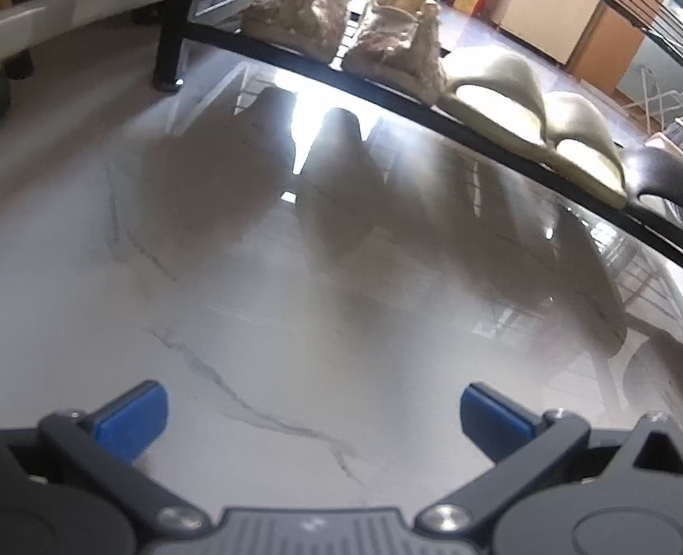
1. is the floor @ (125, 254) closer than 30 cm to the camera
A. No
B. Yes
B
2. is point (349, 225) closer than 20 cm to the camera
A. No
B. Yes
A
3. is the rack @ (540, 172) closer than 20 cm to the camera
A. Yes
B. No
B
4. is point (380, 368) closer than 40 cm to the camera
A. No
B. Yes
B
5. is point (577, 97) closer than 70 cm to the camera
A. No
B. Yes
B
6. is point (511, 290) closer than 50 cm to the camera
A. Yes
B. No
A
